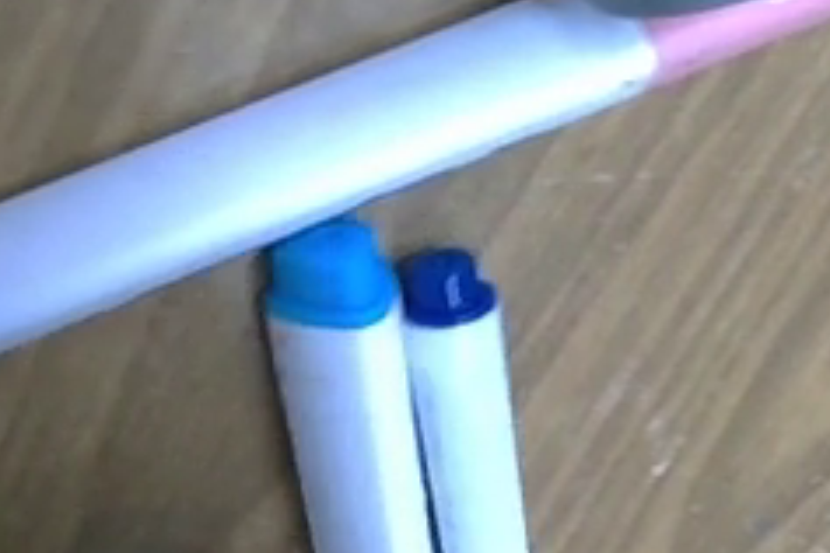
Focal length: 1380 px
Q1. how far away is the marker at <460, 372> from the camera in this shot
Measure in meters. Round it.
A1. around 0.14 meters

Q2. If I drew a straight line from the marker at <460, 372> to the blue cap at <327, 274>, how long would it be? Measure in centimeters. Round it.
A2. around 2 centimeters

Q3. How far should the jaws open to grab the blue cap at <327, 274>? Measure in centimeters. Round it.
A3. around 1 centimeter

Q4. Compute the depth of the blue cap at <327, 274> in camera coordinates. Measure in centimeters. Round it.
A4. around 13 centimeters

